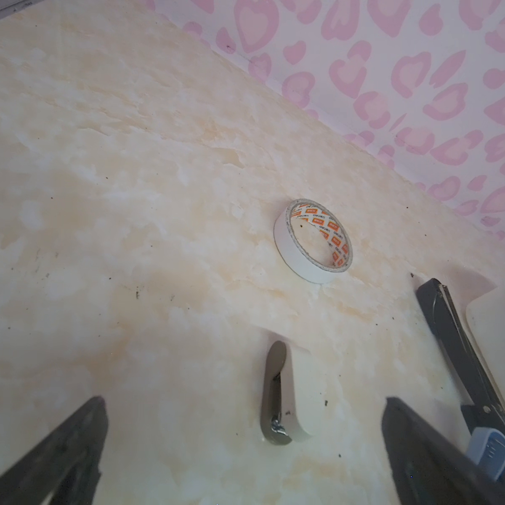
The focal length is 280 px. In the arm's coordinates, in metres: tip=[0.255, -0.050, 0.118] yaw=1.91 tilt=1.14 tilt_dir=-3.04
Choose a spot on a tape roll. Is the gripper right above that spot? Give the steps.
Tape roll: pixel (304, 209)
Where the gripper would land: (157, 440)
Error right in the image ≈ 0.133 m
Error up in the image ≈ 0.220 m
Image right, in the arm's axes = (cos(yaw), sin(yaw)) = (cos(1.91), sin(1.91)) = (-0.333, 0.943)
Image up, in the arm's axes = (-sin(yaw), cos(yaw)) = (-0.943, -0.333)
Move = error right * image right + error up * image up = 0.133 * (-0.333, 0.943) + 0.220 * (-0.943, -0.333) = (-0.252, 0.052) m
Goal = tip + move = (0.255, -0.050) + (-0.252, 0.052) = (0.003, 0.002) m
Length of the move = sqrt((-0.252)^2 + 0.052^2) = 0.257 m
Lined up (within 0.02 m)? 0.257 >= 0.02, so no
